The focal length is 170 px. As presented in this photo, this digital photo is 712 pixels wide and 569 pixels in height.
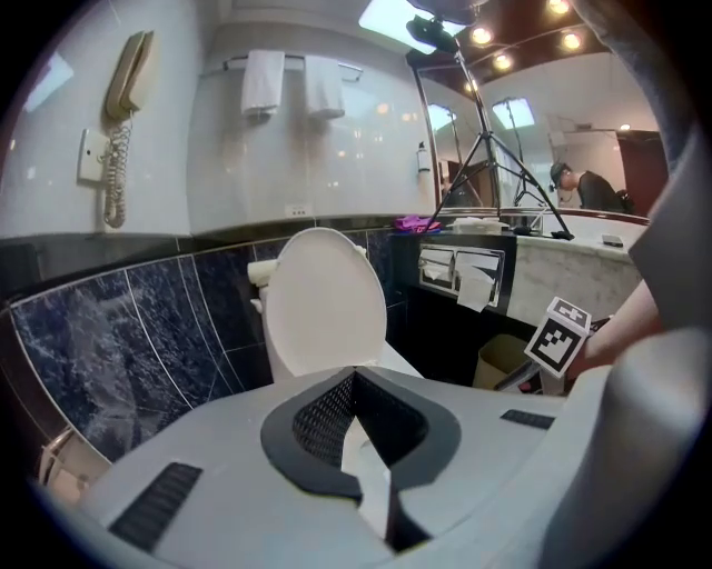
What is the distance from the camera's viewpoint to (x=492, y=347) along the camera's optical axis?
2.105 ft

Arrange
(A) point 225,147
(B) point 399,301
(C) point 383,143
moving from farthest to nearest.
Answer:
(B) point 399,301 > (C) point 383,143 > (A) point 225,147

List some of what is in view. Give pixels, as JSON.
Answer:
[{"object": "wall phone", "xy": [124, 101]}]

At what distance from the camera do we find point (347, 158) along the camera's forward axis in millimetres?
612

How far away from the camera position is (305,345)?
444 mm

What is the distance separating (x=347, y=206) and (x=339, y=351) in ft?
1.823

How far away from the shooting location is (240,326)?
58.5 cm

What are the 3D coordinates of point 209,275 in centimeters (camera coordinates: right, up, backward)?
(-51.4, 2.5, -50.0)

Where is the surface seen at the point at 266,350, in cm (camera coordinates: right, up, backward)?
(-36.9, -29.5, -64.9)

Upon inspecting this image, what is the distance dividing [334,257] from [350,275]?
73mm

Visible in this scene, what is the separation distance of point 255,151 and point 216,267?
1.451ft

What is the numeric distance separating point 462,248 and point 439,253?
8.9 cm

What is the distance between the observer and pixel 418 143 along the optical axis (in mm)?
733

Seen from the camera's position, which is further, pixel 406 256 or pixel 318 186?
pixel 406 256

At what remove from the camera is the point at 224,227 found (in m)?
0.490

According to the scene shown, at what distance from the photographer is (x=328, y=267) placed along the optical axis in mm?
479

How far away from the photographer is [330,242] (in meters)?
0.479

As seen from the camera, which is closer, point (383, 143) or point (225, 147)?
point (225, 147)
